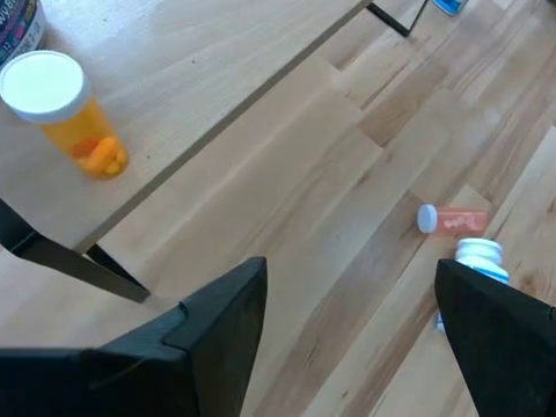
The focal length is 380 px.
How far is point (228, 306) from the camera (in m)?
0.07
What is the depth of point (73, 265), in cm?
17.5
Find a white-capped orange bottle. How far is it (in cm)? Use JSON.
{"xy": [42, 80], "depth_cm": 12.9}
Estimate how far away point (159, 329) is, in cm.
6.4
